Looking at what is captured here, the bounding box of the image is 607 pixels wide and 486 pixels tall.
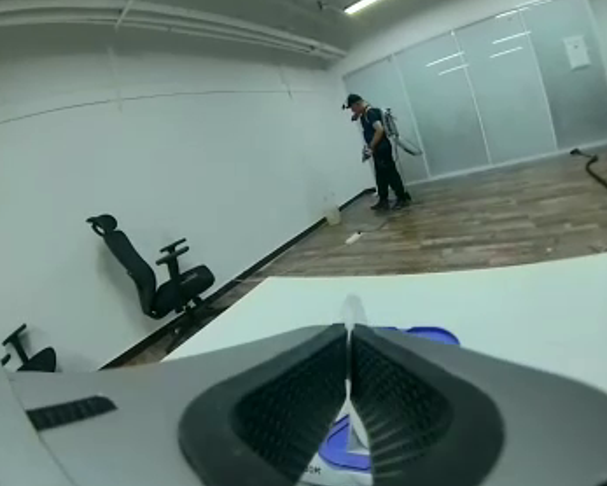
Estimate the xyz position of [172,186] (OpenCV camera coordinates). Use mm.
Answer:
(-1273, -513, 2429)

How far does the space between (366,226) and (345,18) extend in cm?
389.1

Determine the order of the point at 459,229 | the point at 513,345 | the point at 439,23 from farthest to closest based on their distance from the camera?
the point at 439,23 → the point at 459,229 → the point at 513,345

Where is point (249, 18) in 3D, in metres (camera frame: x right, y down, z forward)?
(-0.846, -2.942, 2.788)

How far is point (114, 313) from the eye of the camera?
2.004 metres

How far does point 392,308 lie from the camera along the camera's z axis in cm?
36.2

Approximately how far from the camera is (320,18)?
3490mm

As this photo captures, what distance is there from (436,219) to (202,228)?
237.5 cm

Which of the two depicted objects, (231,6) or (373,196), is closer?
(231,6)

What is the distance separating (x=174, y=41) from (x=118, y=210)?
1.960 metres

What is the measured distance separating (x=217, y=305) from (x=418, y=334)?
2.521 meters

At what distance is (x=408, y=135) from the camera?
3972 millimetres

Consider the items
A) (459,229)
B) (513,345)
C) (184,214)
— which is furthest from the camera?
(184,214)

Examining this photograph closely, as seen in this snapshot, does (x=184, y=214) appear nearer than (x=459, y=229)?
No

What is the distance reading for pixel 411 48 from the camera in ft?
10.797

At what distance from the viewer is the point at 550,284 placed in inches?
9.63

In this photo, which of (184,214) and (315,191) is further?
(315,191)

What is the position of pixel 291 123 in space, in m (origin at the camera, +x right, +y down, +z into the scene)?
(-0.213, -1.718, 3.578)

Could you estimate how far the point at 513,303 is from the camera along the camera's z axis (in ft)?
0.843

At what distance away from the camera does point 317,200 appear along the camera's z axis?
3.842 metres

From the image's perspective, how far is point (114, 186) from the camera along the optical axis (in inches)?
81.18

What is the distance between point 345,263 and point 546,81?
3822 mm

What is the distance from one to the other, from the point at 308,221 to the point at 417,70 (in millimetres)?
3006
